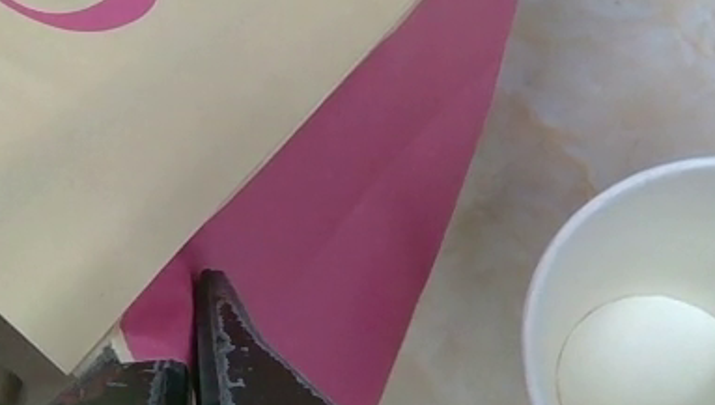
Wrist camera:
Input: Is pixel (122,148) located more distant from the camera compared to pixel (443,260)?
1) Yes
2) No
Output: 2) No
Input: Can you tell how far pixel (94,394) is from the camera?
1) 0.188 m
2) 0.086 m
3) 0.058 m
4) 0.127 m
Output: 2) 0.086 m
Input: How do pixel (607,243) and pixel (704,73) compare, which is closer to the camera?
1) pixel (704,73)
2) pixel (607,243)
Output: 2) pixel (607,243)
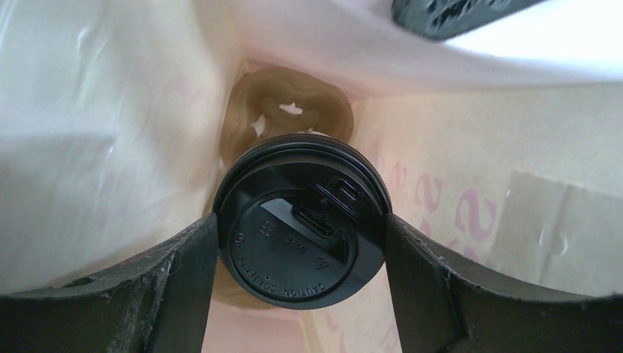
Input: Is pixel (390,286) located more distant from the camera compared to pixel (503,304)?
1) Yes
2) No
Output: 1) Yes
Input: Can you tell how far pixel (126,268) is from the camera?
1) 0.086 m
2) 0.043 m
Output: 1) 0.086 m
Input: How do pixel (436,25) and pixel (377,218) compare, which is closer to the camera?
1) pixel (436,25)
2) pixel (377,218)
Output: 1) pixel (436,25)
